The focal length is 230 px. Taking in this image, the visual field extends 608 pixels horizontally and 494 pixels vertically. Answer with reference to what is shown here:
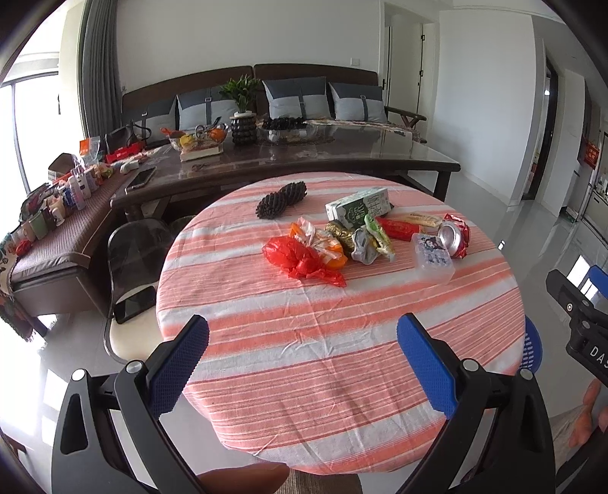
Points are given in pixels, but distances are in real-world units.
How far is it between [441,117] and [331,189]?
288.3 cm

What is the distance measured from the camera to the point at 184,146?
0.684 m

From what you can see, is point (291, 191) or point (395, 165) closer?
point (291, 191)

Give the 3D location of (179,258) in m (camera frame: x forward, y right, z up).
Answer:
(0.356, -0.210, -0.007)

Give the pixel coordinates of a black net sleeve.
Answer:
[281,200]

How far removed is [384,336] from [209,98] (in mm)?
2083

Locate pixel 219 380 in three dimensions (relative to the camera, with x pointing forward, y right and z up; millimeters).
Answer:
(207, -88, -132)

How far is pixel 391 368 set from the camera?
0.220m

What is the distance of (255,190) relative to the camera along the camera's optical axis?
21.86 inches

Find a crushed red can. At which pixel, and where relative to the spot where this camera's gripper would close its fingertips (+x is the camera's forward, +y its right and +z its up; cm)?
[454,236], offset (21.0, 25.9, 6.7)

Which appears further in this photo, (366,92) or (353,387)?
(366,92)

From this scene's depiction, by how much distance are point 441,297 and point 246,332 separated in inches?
10.76

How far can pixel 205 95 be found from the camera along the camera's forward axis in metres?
1.512

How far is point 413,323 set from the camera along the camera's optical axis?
9.8cm

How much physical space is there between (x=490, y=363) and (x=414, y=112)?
344.4 cm

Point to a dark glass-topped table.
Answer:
(288, 160)

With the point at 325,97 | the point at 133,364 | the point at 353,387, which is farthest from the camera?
the point at 325,97

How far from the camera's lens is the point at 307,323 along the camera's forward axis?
269 mm

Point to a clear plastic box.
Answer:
[433, 256]

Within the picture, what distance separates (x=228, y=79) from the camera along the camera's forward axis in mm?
1579

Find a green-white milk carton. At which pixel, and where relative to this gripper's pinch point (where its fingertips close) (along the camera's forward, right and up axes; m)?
(359, 207), offset (0.266, 0.099, 0.118)

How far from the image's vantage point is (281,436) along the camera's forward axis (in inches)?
6.53

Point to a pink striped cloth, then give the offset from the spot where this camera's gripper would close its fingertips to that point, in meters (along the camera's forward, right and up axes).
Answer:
(304, 342), offset (0.119, 0.001, -0.063)
